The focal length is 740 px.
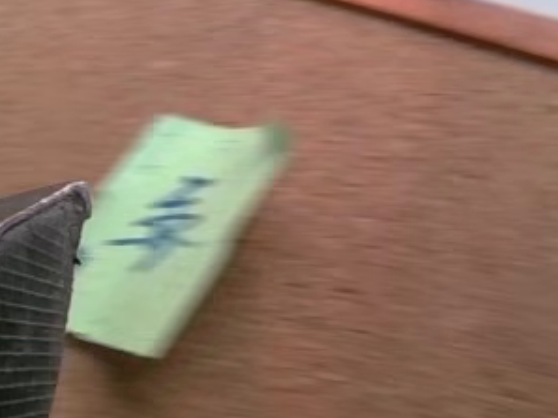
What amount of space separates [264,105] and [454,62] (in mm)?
58

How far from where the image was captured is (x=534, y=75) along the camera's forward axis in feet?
0.689

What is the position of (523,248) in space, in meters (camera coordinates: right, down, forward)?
(0.058, 0.009, 0.175)

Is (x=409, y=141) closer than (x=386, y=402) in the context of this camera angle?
No

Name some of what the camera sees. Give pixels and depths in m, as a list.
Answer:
- pinned light-green square paper note (173,231): 0.192 m

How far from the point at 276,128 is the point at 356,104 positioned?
0.080 feet

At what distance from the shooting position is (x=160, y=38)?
24.3cm

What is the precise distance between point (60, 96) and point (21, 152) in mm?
25

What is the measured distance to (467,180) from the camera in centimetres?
19.0

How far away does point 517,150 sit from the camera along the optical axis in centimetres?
19.4

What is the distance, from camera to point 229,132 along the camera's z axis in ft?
0.695

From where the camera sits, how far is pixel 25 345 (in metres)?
0.079

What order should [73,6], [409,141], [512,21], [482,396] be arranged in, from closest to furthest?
[482,396], [409,141], [512,21], [73,6]

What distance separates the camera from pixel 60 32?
0.252m

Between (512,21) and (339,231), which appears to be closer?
(339,231)

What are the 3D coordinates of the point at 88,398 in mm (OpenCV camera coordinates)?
(-43, 43, 167)

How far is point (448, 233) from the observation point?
0.593 feet

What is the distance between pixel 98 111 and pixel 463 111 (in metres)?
0.110
